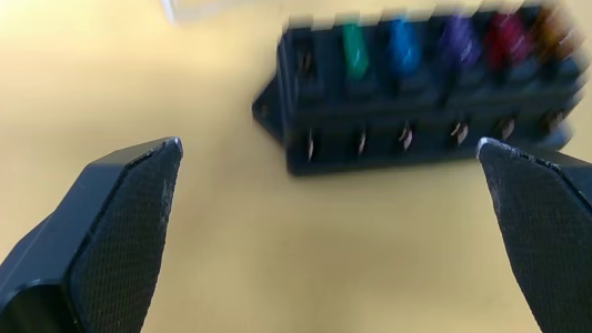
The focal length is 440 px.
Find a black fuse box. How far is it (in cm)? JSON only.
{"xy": [334, 121], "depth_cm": 14.0}
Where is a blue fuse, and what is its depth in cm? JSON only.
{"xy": [403, 47], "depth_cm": 13.8}
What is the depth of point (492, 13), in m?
0.15
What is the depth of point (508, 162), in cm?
9.0
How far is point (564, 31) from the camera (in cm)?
13.9
